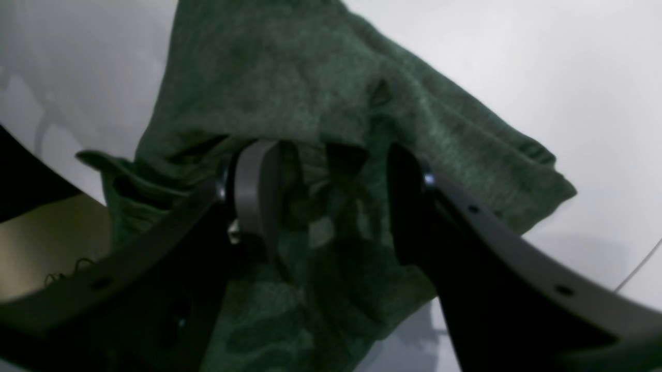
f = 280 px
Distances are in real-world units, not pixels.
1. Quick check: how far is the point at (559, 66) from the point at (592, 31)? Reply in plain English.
Measured in 3D, the distance from the point at (559, 66) to the point at (592, 31) is 1.7 cm.
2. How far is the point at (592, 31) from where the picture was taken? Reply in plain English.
Looking through the camera, the point at (592, 31) is about 11.8 cm away.
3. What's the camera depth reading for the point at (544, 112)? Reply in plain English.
By my estimate, the point at (544, 112) is 13.2 cm from the camera.
